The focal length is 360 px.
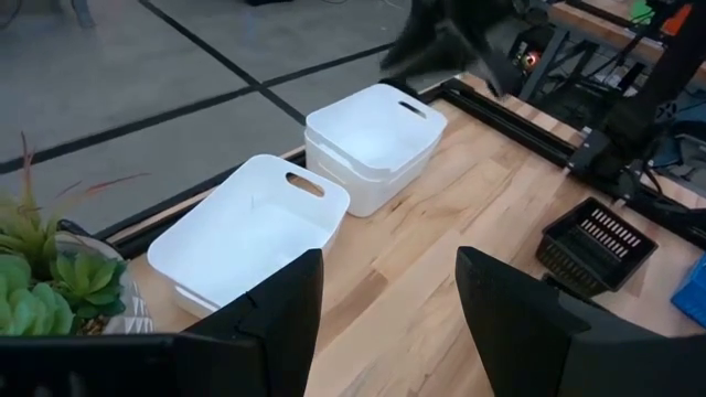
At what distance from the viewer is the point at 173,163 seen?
5.703 feet

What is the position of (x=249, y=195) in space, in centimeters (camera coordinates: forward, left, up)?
(46.9, 14.0, 0.8)

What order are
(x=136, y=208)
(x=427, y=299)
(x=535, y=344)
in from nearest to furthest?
(x=535, y=344)
(x=427, y=299)
(x=136, y=208)

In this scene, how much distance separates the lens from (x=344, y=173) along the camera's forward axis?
0.46m

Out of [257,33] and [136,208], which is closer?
[136,208]

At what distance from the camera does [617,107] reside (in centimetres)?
61.9

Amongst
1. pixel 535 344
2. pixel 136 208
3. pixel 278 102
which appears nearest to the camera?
pixel 535 344

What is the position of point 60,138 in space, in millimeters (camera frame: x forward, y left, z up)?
(1715, 1439, 309)

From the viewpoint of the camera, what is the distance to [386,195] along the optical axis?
0.50m

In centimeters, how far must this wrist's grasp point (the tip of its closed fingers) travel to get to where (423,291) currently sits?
36.5

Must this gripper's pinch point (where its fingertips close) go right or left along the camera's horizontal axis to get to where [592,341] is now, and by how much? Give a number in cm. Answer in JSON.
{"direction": "right", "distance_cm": 2.6}

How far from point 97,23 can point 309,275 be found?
130.97 inches

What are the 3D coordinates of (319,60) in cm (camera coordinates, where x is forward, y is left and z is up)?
(278.4, 29.1, 110.9)

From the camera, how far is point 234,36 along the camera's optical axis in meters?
2.78

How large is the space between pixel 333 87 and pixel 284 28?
0.99 metres

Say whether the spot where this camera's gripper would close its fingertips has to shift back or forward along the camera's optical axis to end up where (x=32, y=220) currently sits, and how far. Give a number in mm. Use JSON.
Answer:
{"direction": "forward", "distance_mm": 128}

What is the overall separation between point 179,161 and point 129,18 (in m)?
1.75

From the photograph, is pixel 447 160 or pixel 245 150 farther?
pixel 245 150

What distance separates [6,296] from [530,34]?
3044 millimetres

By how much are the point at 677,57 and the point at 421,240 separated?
461 millimetres

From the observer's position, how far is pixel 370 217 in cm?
52.3

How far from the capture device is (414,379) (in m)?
0.37

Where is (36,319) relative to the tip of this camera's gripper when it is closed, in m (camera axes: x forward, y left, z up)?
(0.095, 0.195, -0.049)

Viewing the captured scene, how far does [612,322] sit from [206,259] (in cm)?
42.4

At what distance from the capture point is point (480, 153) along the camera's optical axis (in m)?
0.70

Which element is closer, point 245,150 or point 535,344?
point 535,344

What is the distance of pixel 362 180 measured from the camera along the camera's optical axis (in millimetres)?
446
